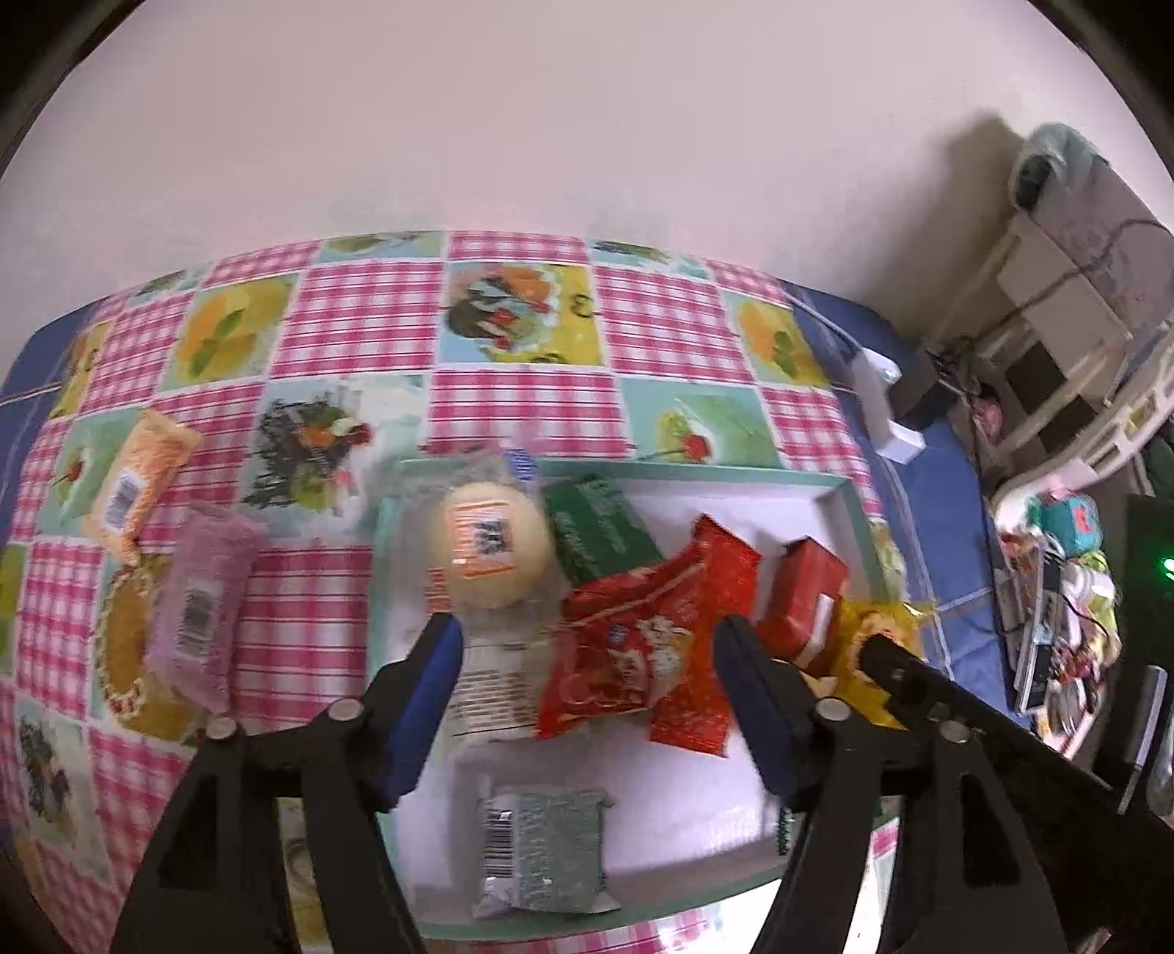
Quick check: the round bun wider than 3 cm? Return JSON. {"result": true}
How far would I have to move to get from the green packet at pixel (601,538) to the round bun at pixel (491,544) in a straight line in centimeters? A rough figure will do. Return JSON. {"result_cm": 6}
